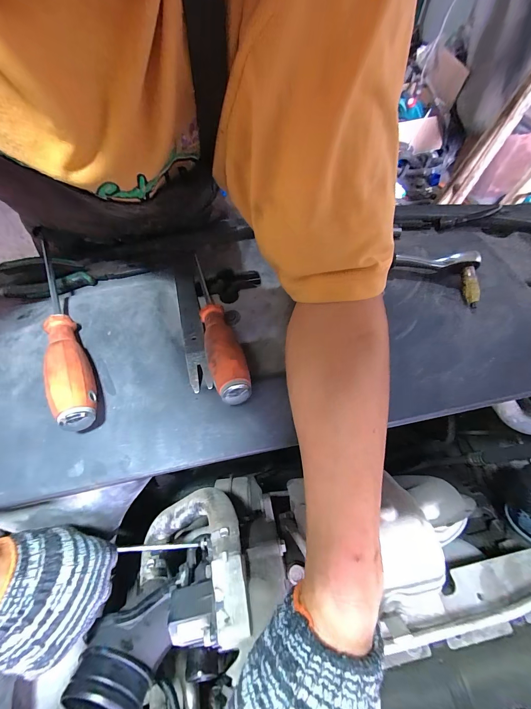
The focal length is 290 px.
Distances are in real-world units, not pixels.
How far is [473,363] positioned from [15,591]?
0.407 metres

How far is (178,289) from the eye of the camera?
1.143ft

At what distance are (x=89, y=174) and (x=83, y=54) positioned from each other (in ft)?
0.189

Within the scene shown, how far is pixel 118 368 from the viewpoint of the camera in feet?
0.898

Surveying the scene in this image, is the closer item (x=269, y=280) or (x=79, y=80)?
(x=79, y=80)

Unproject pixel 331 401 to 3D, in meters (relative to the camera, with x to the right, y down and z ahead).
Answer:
(0.044, 0.031, 0.197)

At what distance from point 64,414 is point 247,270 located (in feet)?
0.831

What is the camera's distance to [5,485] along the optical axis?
23.1 cm

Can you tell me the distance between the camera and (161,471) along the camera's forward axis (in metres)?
0.232

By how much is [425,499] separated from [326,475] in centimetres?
24.4

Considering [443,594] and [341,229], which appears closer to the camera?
[341,229]

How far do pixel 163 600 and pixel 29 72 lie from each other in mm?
403

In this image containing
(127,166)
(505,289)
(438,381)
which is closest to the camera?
(127,166)

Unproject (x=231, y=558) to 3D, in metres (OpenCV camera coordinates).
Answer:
(-0.030, 0.178, 0.256)

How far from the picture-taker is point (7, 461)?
0.785 ft

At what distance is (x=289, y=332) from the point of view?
0.254 meters

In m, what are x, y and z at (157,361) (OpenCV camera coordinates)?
(-0.102, 0.006, 0.274)

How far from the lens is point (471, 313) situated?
0.960 ft

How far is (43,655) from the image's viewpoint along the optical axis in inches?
8.42

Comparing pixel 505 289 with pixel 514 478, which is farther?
pixel 514 478

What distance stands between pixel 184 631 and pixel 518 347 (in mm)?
385

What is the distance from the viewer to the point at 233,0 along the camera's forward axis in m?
0.148

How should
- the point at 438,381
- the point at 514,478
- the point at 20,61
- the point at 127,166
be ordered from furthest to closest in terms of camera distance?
the point at 514,478 → the point at 438,381 → the point at 127,166 → the point at 20,61
